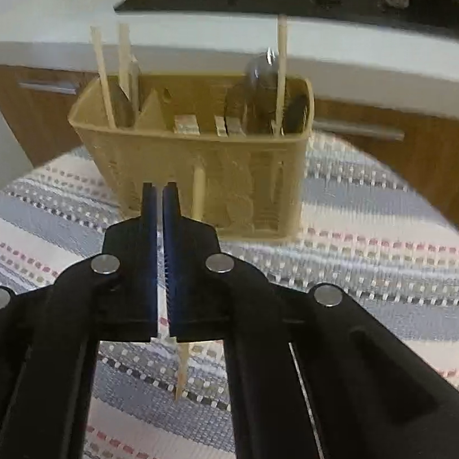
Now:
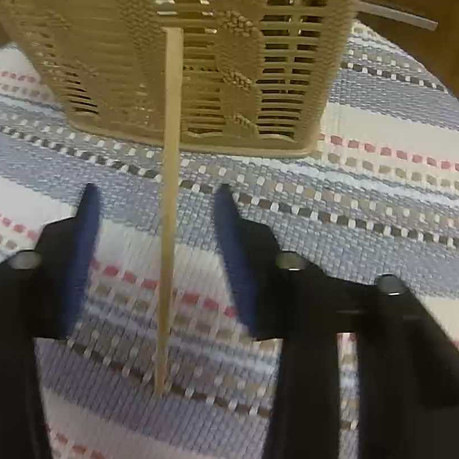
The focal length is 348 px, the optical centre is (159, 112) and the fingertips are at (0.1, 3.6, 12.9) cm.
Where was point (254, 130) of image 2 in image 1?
[251, 226]
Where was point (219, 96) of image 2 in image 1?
[227, 207]
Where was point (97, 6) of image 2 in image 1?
[154, 152]
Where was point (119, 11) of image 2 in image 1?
[166, 155]
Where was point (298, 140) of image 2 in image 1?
[281, 232]
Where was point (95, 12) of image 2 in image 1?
[151, 154]
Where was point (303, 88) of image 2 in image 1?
[279, 202]
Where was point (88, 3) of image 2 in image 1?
[148, 150]
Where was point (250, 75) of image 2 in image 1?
[245, 195]
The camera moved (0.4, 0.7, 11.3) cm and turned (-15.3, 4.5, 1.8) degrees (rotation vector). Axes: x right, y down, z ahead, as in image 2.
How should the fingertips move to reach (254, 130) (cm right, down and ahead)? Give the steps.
Same point in image 1: (251, 226)
Lens distortion: too large to triangulate
Estimated depth: about 20.2 cm
Right of the camera: about 5.7 cm
Down from the camera: about 1.1 cm
Offset = (right, down, depth) - fingertips = (5.7, 1.1, 20.2) - (0.1, 3.6, 12.9) = (5.6, -2.5, 7.3) cm
Would the fingertips close on that exact spot? no
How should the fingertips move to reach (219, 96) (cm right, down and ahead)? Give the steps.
Same point in image 1: (227, 207)
Lens distortion: too large to triangulate
Estimated depth: about 18.1 cm
Right of the camera = (x - centre x) * depth / focal length = (219 - 159) * 18.1 / 348 = 3.1 cm
Down from the camera = (y - centre y) * depth / focal length = (96 - 112) * 18.1 / 348 = -0.8 cm
Offset = (right, down, depth) - fingertips = (3.1, -0.8, 18.1) - (0.1, 3.6, 12.9) = (3.0, -4.4, 5.2) cm
Would the fingertips close on that exact spot? no
